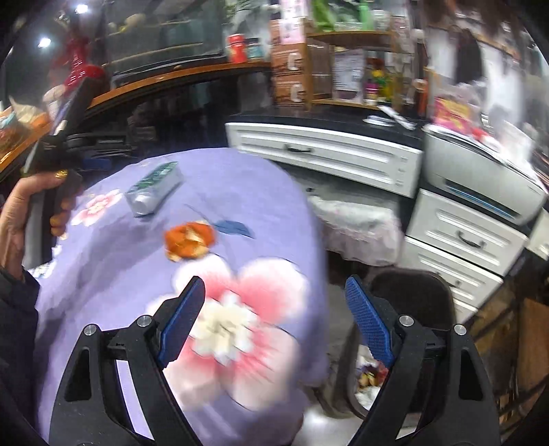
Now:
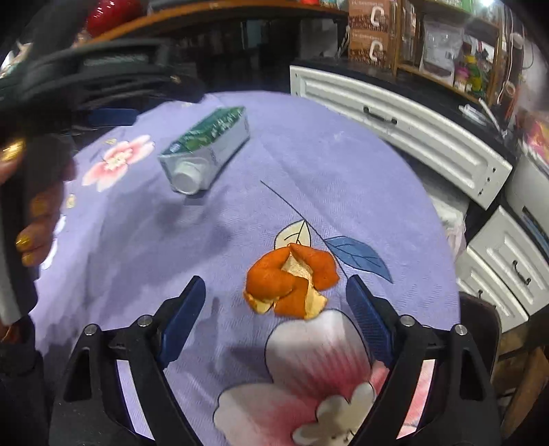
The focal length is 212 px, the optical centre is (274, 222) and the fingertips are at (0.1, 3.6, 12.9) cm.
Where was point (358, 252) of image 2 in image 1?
[233, 227]
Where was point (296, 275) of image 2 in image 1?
[193, 240]
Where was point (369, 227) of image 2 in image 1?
[246, 214]
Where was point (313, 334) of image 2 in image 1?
[199, 266]
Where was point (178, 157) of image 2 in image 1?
[135, 193]
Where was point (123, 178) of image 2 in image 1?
[103, 216]
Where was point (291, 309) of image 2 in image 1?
[188, 255]
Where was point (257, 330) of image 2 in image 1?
[174, 270]
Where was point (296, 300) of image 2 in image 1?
[190, 250]
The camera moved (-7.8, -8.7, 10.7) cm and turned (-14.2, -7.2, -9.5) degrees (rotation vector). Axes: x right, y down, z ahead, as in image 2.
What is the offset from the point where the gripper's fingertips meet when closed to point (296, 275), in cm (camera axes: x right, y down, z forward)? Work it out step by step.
Same point in image 1: (193, 240)
Lens distortion: small
With the camera's turn undone = (193, 240) rotated by (14.2, 7.2, 9.5) degrees = (224, 176)
Shift in y = 176 − 275 = -99 px
Pixels from centre = 176 − 222 = -46 px
Depth = (focal length × move down − pixels from centre × move ahead) / shift = (212 × (-8.7) − (-46) × 10.7) / (-99) = (-1844.4 − (-492.2)) / (-99) = -1352.2 / (-99) = 13.7 cm
Right of the camera = (x − centre x) × depth / focal length = (296 − 274) × 13.7 / 212 = 1.4 cm
Down from the camera = (y − centre y) × depth / focal length = (275 − 222) × 13.7 / 212 = 3.4 cm
Offset = (right, down, depth) − fingertips = (1.4, 3.4, 13.7) − (0.1, 3.6, 12.9) = (1.3, -0.2, 0.8) cm
Between the fingers? maybe
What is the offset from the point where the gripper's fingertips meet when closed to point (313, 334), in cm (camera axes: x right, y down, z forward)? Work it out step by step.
Same point in image 1: (199, 266)
Lens distortion: large, but it has little effect on this depth
With the camera's turn undone = (199, 266) rotated by (14.2, 7.2, 9.5) degrees = (227, 202)
Shift in y = 202 − 334 = -132 px
Pixels from centre = 202 − 222 = -20 px
Depth = (focal length × move down − pixels from centre × move ahead) / shift = (212 × (-8.7) − (-20) × 10.7) / (-132) = (-1844.4 − (-214)) / (-132) = -1630.4 / (-132) = 12.4 cm
Right of the camera ≈ 2.5 cm
Down from the camera ≈ 7.5 cm
Offset = (right, down, depth) − fingertips = (2.5, 7.5, 12.4) − (0.1, 3.6, 12.9) = (2.4, 3.9, -0.5) cm
Between the fingers? no
